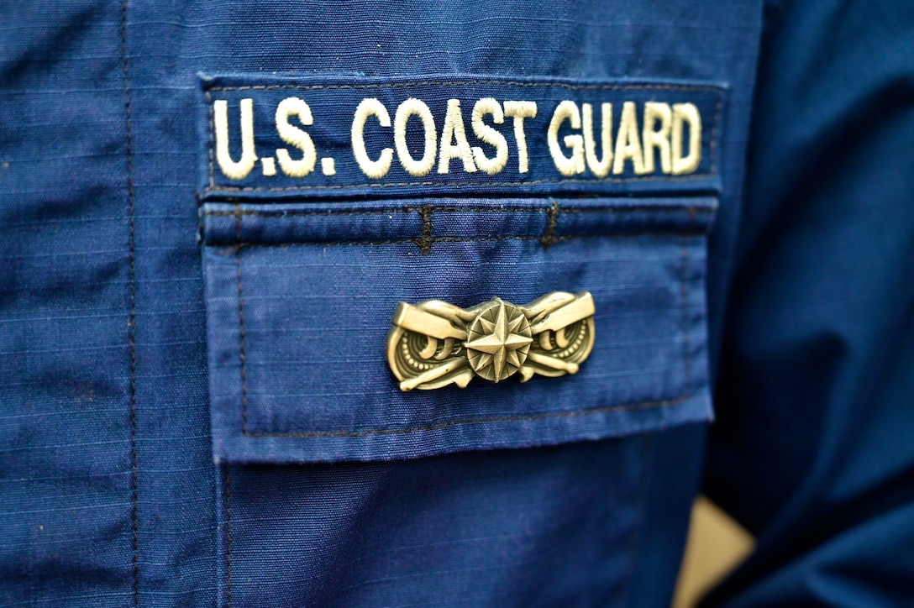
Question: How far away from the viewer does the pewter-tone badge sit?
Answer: From the viewpoint of this photo, the pewter-tone badge is 28.5 centimeters away.

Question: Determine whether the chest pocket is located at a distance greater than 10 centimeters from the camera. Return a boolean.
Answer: True

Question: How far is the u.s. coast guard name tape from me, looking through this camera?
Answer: Seen from the camera, the u.s. coast guard name tape lies at a depth of 28.4 centimeters.

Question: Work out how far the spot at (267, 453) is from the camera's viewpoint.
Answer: The spot at (267, 453) is at a depth of 27.6 centimeters.

